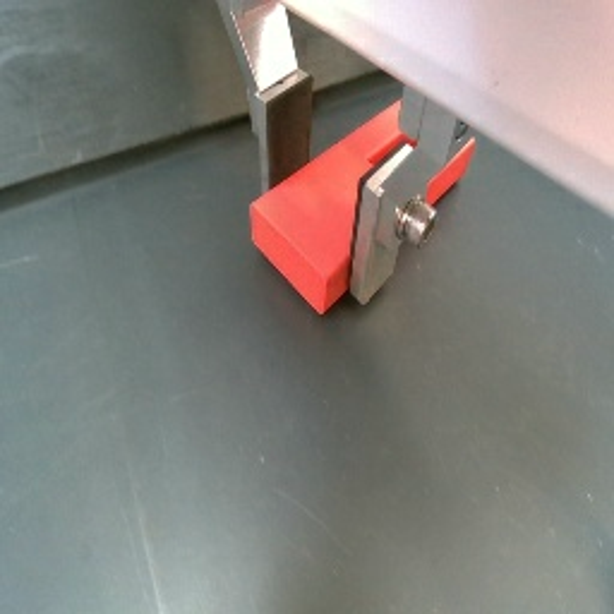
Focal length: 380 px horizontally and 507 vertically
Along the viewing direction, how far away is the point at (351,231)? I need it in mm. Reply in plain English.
Its depth is about 139 mm.
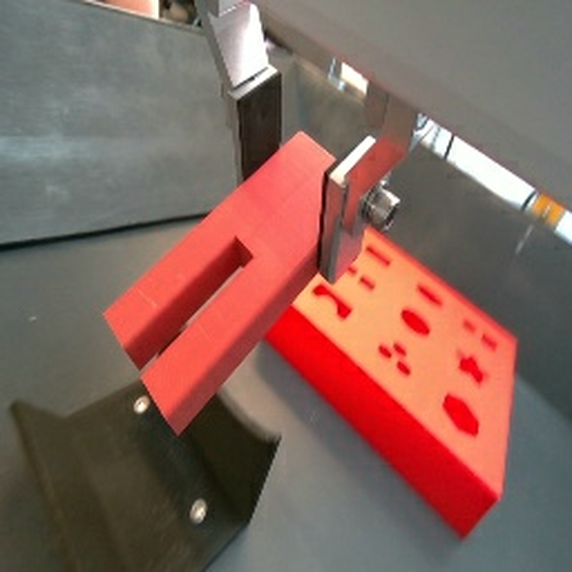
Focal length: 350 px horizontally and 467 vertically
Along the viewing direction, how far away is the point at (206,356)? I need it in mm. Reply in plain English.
Its depth is about 111 mm.
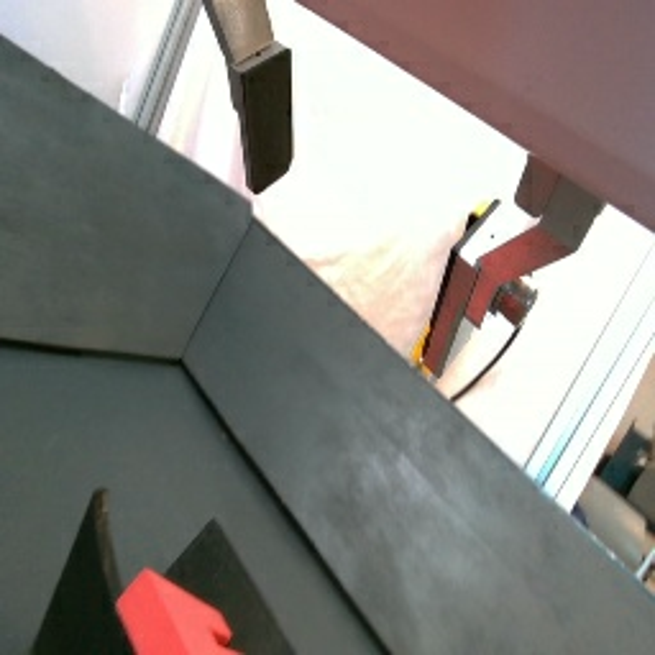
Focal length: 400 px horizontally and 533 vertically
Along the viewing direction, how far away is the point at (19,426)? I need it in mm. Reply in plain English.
Its depth is about 287 mm.
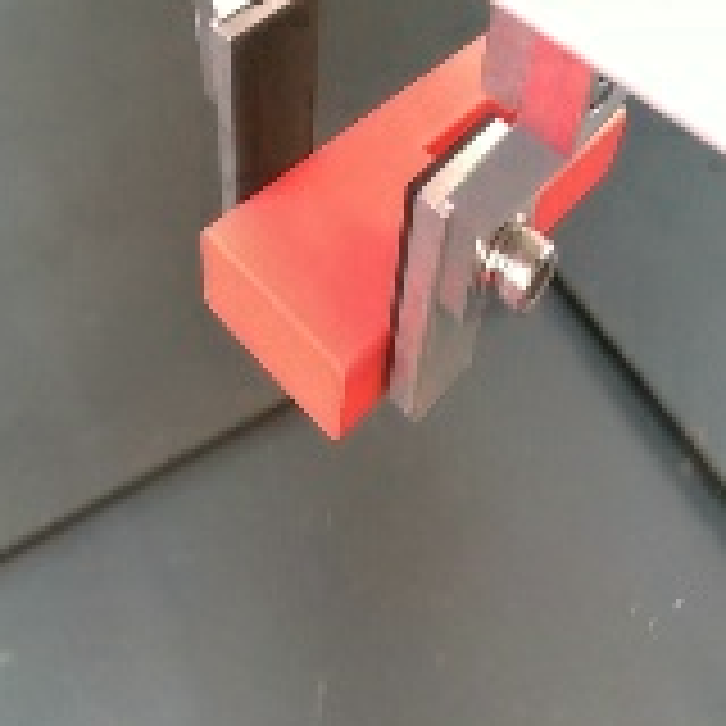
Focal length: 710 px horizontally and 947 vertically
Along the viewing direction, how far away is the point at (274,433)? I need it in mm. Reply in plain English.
Its depth is about 299 mm.
